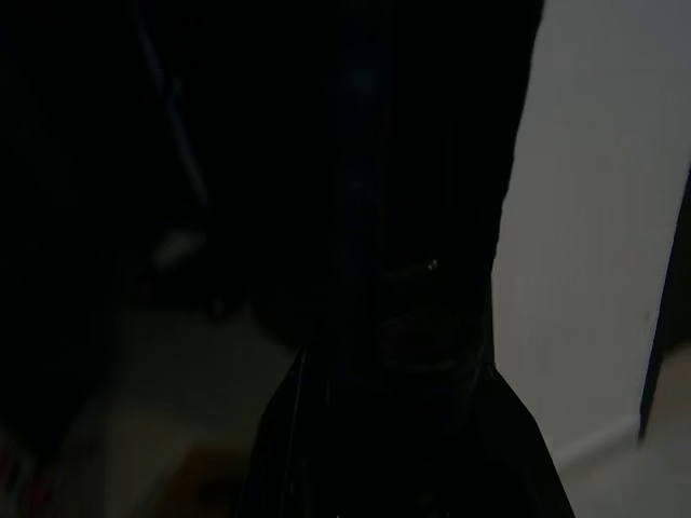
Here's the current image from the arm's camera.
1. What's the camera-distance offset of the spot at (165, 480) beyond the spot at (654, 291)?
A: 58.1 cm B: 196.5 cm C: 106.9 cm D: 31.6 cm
D
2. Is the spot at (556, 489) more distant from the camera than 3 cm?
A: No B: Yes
B
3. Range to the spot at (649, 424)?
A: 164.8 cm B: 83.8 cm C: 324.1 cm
B
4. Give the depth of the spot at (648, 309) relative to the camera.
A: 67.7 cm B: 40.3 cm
A
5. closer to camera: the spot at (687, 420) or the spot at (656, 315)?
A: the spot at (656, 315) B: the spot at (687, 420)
A
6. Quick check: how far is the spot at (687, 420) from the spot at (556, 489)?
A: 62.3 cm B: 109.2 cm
B
